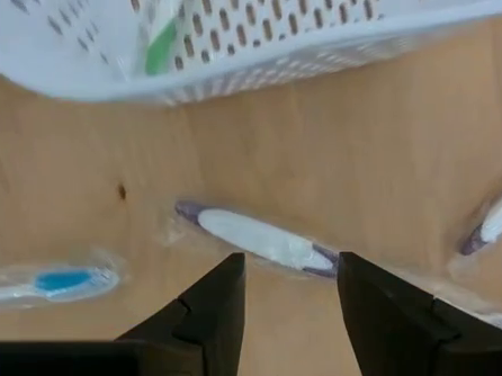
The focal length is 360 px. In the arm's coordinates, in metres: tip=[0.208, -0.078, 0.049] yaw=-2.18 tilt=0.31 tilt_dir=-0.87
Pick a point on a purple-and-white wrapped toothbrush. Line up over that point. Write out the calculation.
Purple-and-white wrapped toothbrush: pixel (256, 239)
Where the gripper would land: (270, 241)
Gap right in the picture ≈ -0.006 m
Gap up in the picture ≈ 0.002 m
Picture right, in the arm's axes = (cos(yaw), sin(yaw)) = (cos(-2.18), sin(-2.18)) = (-0.572, -0.820)
Picture up, in the arm's axes = (-sin(yaw), cos(yaw)) = (0.820, -0.572)
Move = gap right × picture right + gap up × picture up = -0.006 × (-0.572, -0.820) + 0.002 × (0.820, -0.572) = (0.005, 0.004) m
Target = tip + move = (0.208, -0.078) + (0.005, 0.004) = (0.213, -0.074) m
Length of the move = √(0.005² + 0.004²) = 0.006 m
Lined up before the move (within 0.02 m)? 0.006 < 0.02, so yes
